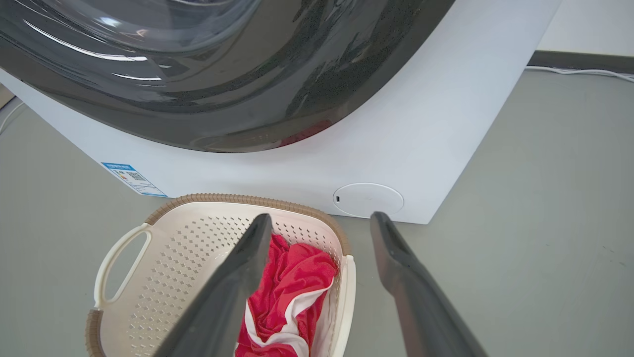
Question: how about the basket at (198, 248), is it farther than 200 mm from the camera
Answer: yep

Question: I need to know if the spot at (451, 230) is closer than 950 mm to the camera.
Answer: yep

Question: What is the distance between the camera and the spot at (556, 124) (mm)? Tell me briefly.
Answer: Looks like 481 mm.

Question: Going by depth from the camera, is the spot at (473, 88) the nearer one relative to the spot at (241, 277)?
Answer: nope

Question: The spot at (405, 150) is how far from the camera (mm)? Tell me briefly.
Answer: 271 mm or so.

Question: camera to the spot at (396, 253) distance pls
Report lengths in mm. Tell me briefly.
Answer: Roughly 80 mm.

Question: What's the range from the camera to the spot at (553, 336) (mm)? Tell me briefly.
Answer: About 310 mm from the camera.

